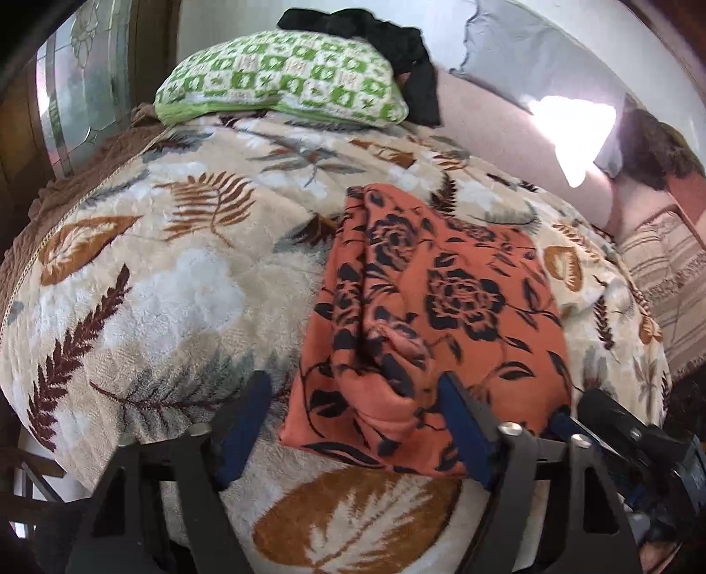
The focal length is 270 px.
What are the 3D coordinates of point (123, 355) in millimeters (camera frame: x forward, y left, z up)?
(154, 179, -41)

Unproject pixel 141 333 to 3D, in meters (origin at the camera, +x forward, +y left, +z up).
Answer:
(0.169, 0.169, -0.024)

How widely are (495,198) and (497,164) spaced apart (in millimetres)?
177

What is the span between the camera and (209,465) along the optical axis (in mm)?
60

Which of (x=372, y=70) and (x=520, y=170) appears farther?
(x=520, y=170)

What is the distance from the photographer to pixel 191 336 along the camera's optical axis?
0.582 feet

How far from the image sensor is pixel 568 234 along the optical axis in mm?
478

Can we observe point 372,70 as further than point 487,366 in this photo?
Yes

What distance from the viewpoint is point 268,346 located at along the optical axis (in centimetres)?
19.2

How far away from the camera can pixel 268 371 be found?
181 mm

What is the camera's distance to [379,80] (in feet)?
1.224

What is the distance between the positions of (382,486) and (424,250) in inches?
7.37

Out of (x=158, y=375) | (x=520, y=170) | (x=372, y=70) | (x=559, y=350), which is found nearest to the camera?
(x=158, y=375)

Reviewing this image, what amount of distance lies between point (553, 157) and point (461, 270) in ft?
2.066

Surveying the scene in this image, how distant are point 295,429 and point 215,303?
0.117m

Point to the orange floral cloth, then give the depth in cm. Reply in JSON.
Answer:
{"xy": [441, 309], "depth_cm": 19.0}

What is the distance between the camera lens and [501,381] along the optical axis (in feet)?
0.541

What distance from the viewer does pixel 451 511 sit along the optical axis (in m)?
0.149
